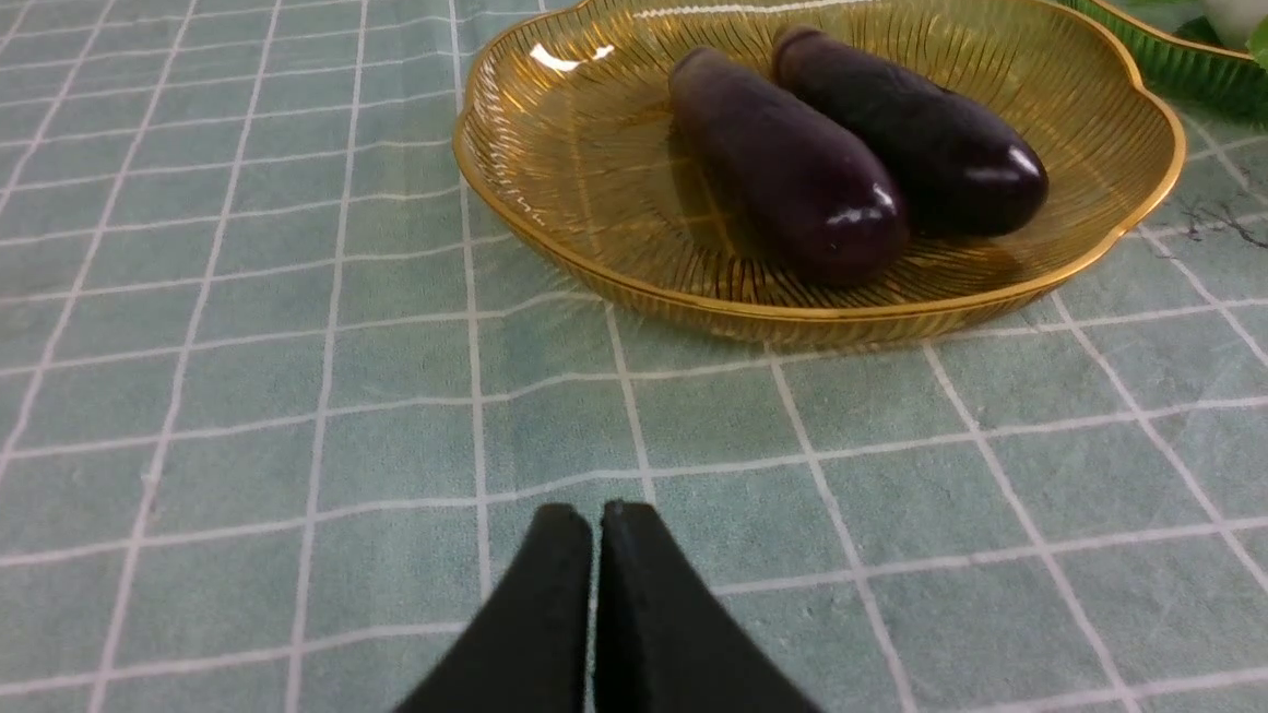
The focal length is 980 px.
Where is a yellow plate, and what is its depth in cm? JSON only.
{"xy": [569, 134], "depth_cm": 41.1}
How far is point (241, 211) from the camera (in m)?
0.393
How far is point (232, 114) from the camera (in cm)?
45.3
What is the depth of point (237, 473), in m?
0.290
